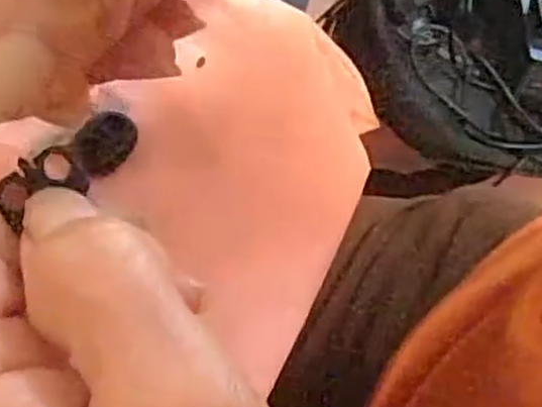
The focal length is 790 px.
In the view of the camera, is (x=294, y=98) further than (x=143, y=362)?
Yes

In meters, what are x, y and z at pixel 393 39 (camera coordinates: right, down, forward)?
(0.092, -0.124, 0.613)

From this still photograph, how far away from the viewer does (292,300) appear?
0.702 feet

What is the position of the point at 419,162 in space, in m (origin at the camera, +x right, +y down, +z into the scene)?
(0.113, -0.031, 0.618)

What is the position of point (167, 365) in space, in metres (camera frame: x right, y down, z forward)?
(-0.016, 0.024, 0.116)

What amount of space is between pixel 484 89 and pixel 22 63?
0.52m

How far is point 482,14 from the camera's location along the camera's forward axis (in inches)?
24.05

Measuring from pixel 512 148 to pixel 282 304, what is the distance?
1.404 feet

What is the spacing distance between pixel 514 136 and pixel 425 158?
0.212 ft

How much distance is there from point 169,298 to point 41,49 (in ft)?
0.17

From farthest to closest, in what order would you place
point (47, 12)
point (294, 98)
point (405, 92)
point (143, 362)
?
point (405, 92)
point (294, 98)
point (47, 12)
point (143, 362)

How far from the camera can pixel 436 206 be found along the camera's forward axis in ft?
1.42

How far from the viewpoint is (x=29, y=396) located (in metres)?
0.12

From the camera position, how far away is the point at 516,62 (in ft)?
2.00

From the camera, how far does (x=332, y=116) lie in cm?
24.1

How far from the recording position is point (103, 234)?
126 millimetres

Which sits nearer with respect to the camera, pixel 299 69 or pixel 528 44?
pixel 299 69

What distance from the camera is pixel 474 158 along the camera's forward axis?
23.72 inches

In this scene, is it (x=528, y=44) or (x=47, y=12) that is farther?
(x=528, y=44)

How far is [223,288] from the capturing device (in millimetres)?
210

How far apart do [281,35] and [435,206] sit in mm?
217

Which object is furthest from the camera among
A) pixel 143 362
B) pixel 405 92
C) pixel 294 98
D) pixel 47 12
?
pixel 405 92
